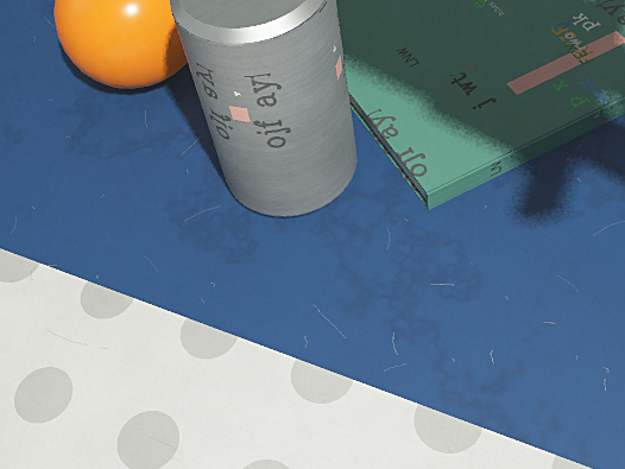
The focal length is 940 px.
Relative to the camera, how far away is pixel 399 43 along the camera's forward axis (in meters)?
0.490

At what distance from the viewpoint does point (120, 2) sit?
0.457m

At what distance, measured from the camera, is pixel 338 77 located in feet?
1.308

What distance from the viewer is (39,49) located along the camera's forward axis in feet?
1.785

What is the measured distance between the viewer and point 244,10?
358mm

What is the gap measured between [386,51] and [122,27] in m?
0.136

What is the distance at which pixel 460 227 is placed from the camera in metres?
0.437

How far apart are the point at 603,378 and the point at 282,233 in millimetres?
155

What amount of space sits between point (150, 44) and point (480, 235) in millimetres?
188

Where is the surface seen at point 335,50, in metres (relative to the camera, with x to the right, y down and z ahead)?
(0.010, -0.076, 0.388)

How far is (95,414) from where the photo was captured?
1.325ft

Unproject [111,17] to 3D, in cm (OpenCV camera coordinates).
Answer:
(-10.0, -10.8, 45.8)

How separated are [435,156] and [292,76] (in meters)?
0.101

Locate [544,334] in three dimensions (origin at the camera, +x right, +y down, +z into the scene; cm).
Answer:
(9.7, 4.2, 40.1)

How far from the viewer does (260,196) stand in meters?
0.437

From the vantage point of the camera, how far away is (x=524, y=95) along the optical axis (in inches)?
18.09
